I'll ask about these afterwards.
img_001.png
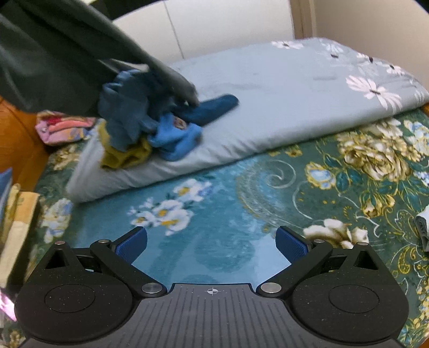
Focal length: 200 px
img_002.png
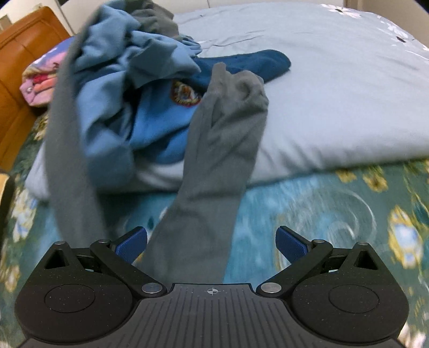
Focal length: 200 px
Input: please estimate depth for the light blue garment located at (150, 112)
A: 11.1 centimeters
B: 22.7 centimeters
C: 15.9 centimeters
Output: B
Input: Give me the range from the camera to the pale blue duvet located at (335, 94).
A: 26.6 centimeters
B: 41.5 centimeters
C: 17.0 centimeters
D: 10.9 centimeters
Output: A
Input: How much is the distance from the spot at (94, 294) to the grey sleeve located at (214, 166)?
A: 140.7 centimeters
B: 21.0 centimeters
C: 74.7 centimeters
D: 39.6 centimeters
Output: B
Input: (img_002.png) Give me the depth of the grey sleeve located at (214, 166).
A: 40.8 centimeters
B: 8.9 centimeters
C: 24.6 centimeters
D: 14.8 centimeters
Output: C
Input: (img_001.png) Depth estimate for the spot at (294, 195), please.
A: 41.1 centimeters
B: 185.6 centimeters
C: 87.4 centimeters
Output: A
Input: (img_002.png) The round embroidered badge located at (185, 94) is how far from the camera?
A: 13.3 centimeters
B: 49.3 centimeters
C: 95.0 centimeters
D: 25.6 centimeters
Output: D
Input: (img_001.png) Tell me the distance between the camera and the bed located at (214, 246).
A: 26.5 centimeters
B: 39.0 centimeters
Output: B
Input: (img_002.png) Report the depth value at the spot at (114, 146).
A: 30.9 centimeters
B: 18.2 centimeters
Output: B
